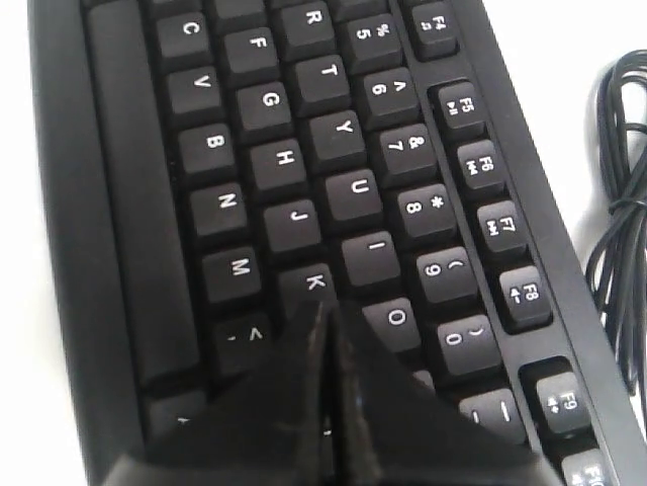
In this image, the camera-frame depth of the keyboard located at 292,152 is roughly 5.7 in.
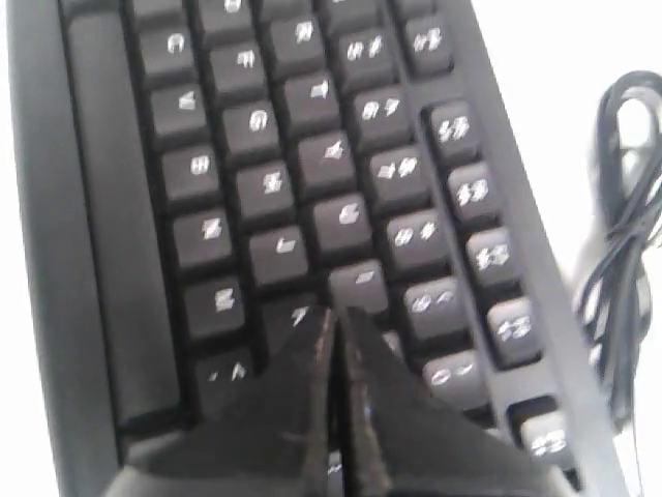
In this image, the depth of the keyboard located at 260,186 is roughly 5.7 in.
